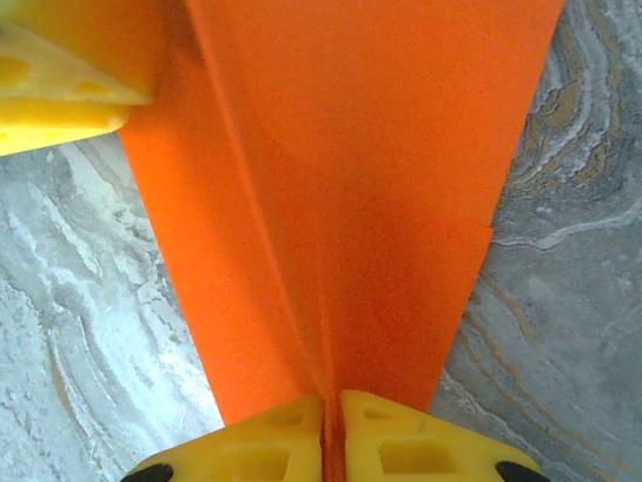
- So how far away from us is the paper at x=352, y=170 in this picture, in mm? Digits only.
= 99
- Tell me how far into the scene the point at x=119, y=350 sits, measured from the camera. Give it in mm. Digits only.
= 112
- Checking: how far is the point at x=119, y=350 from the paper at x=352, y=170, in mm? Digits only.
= 71
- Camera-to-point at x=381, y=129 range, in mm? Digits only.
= 97
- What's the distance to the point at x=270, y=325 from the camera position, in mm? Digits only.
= 102
